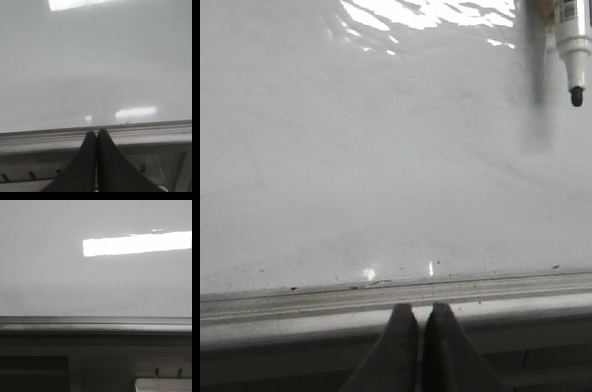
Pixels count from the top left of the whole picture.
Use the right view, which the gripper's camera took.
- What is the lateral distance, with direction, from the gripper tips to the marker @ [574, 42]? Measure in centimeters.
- Right 6.6 centimeters.
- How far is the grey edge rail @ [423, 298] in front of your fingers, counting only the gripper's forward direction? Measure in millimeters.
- 63 millimeters.
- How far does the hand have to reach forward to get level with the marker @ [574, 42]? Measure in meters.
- 0.110 meters.
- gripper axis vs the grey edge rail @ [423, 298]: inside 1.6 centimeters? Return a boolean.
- False
